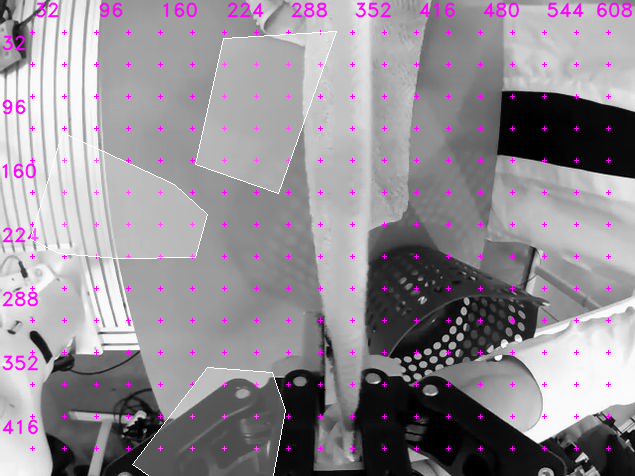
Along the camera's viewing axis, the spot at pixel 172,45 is 38.0 cm out.
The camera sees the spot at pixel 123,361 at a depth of 151.8 cm.
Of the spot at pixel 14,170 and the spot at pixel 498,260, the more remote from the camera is the spot at pixel 498,260.
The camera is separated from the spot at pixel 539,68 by 41.1 cm.
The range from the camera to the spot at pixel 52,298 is 51.8 cm.
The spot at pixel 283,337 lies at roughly 56.5 cm from the camera.
